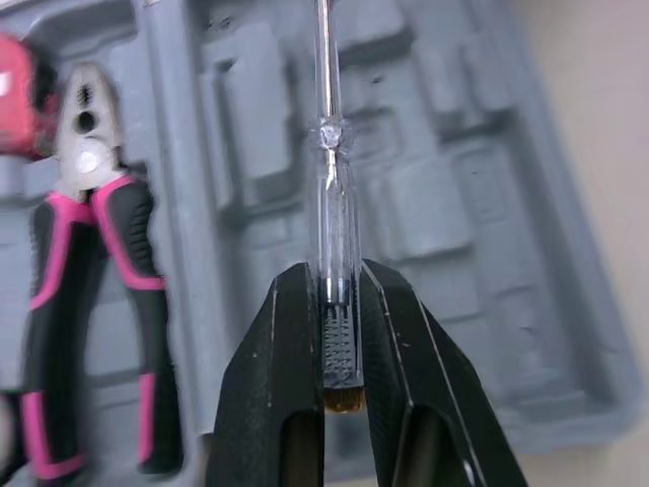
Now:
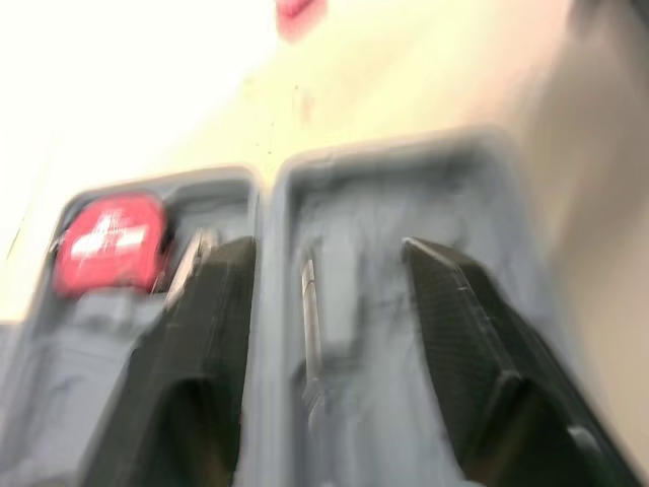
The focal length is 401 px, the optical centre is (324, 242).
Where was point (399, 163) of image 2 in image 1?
out of view
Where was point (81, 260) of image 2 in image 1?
out of view
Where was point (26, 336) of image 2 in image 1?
out of view
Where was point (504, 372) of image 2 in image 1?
on the gripper
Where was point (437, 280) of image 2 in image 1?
on the gripper
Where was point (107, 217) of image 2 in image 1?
out of view
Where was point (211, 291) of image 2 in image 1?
on the gripper
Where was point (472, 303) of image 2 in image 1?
on the gripper
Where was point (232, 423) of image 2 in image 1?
on the gripper
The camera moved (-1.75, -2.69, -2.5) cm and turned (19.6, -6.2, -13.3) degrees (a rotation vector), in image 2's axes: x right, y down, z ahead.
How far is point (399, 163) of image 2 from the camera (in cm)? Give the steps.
Match in image 1: out of view, so can't triangulate
Estimated depth ≈ 18.7 cm
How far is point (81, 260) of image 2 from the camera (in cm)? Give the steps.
Match in image 1: out of view, so can't triangulate
Estimated depth ≈ 20.3 cm
